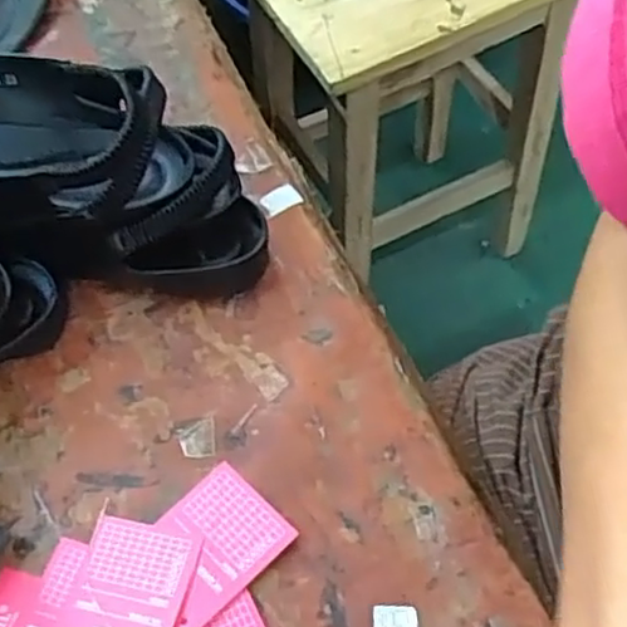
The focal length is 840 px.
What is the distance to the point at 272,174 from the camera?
20.69 inches

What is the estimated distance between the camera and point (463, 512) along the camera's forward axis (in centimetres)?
41.2

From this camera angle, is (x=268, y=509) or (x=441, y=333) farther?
(x=441, y=333)

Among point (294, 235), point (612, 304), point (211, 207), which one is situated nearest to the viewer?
point (612, 304)

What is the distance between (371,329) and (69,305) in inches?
6.81

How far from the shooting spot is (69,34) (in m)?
0.602

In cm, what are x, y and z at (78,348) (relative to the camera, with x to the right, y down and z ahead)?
(-13.3, 2.0, 46.8)

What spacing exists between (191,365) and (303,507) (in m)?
0.103

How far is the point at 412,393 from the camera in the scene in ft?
1.471

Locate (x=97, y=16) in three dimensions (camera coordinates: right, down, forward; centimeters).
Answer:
(-15.5, -21.0, 61.0)

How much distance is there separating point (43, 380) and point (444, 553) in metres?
0.234

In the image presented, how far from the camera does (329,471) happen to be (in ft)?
1.388

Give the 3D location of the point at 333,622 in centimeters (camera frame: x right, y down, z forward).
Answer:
(1.0, 14.7, 38.7)

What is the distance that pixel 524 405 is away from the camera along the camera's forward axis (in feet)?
1.656

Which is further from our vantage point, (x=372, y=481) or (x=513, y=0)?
(x=513, y=0)

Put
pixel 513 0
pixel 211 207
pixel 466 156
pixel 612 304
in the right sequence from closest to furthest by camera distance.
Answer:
1. pixel 612 304
2. pixel 211 207
3. pixel 513 0
4. pixel 466 156

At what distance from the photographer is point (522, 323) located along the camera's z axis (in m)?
1.310

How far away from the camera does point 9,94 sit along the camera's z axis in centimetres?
45.3

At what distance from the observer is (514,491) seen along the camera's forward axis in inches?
18.75

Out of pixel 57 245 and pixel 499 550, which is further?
pixel 57 245

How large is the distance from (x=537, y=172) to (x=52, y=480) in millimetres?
930

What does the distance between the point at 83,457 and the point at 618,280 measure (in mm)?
275

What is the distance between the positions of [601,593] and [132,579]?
0.234 meters
